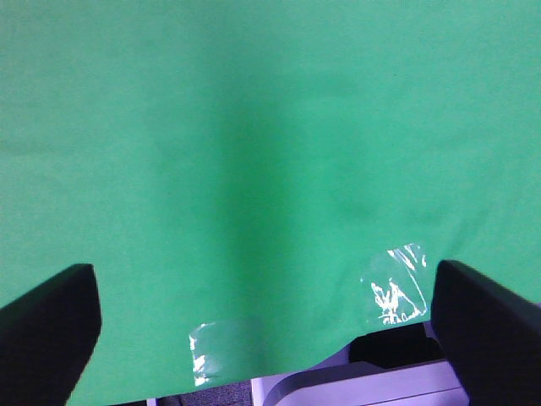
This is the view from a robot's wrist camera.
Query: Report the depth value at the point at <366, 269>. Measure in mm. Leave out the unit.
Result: 364
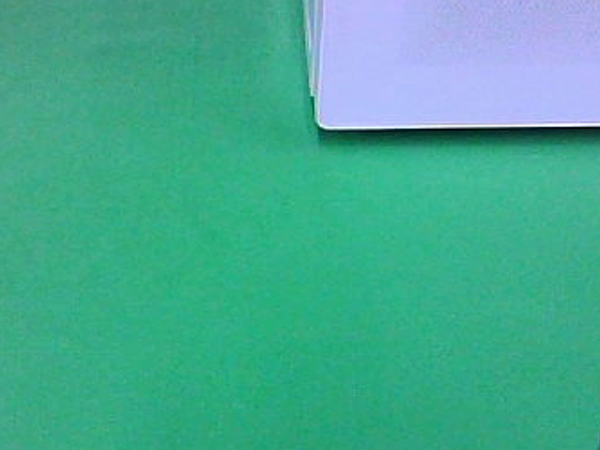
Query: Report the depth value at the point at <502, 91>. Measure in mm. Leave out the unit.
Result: 522
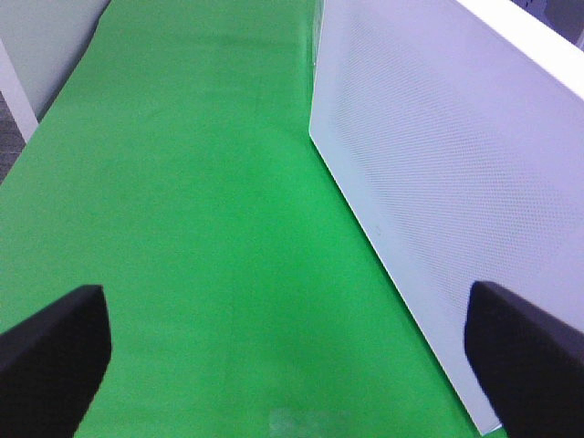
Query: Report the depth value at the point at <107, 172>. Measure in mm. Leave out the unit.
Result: 508
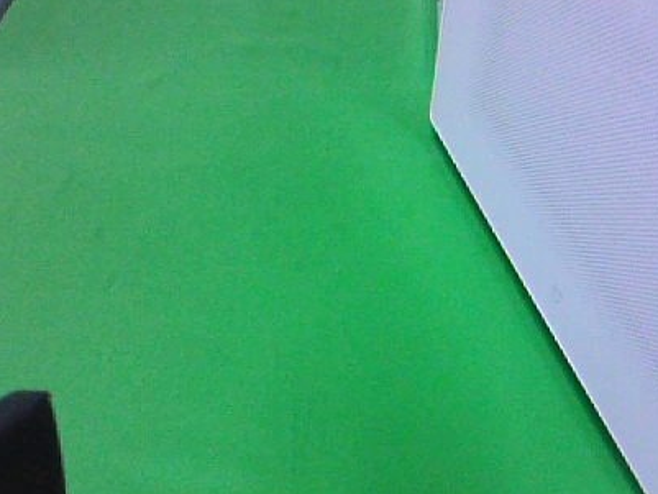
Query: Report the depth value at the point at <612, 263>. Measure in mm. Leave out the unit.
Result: 360
